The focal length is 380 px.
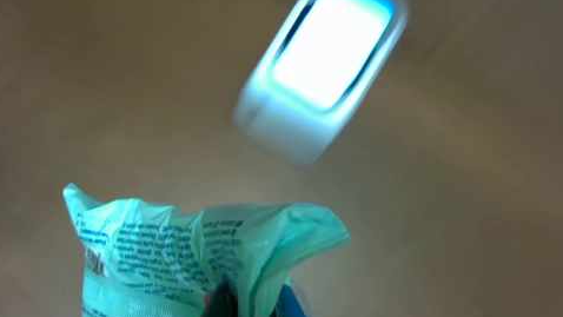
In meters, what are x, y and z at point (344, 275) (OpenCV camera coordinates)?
(0.053, 0.100, 0.330)

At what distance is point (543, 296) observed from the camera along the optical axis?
355 mm

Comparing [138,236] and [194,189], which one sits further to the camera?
[194,189]

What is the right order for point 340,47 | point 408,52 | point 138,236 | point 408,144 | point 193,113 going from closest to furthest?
point 138,236 < point 340,47 < point 193,113 < point 408,144 < point 408,52

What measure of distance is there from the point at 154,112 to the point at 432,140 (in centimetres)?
27.1

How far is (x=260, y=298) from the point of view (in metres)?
0.081

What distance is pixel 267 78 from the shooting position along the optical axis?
12.76 inches

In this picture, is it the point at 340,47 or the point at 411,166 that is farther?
the point at 411,166

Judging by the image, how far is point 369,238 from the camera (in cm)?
34.4

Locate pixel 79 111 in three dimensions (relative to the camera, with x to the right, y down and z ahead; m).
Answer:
(-0.184, -0.043, 0.336)

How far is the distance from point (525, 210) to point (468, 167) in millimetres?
66

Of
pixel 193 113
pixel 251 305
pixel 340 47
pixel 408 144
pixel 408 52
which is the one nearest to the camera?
pixel 251 305

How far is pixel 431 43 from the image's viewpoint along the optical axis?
0.421 m

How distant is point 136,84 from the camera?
0.354 meters

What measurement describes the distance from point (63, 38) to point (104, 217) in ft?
1.029

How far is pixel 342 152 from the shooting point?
0.367m

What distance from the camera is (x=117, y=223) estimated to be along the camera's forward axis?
0.117 meters

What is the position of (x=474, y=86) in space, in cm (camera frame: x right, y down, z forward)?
(20.2, -7.6, 41.9)

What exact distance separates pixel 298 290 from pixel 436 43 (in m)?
0.294

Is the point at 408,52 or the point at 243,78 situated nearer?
the point at 243,78

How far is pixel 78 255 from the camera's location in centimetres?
29.7

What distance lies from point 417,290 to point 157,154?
0.844 ft

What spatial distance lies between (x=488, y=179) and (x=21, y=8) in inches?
19.21
